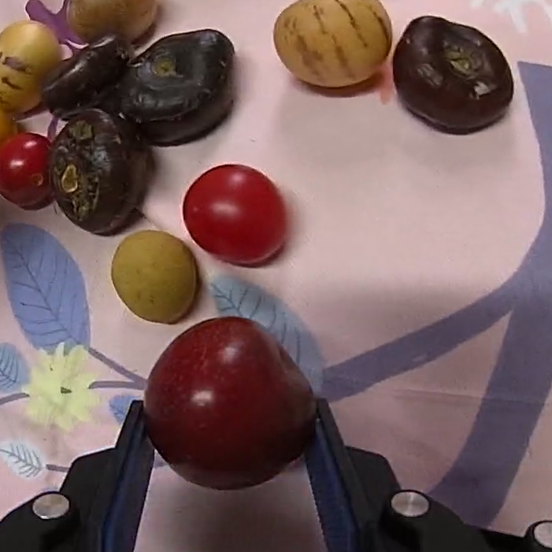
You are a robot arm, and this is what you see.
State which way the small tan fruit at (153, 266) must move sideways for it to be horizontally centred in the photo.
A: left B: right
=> B
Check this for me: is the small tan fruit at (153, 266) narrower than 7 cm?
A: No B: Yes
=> B
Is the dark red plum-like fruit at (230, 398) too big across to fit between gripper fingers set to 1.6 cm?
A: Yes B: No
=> A
